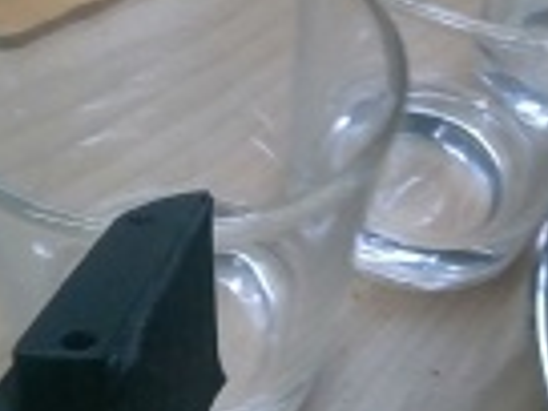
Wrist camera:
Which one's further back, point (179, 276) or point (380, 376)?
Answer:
Point (380, 376)
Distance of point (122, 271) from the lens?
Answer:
Approx. 3.3 inches
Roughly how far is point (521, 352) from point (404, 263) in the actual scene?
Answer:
Approx. 1.4 inches
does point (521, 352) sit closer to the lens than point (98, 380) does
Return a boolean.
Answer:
False
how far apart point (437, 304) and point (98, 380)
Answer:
Approx. 5.9 inches
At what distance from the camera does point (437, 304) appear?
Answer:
Approx. 8.3 inches
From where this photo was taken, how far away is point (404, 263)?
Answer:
Approx. 8.2 inches
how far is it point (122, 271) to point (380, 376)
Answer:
Approx. 4.9 inches
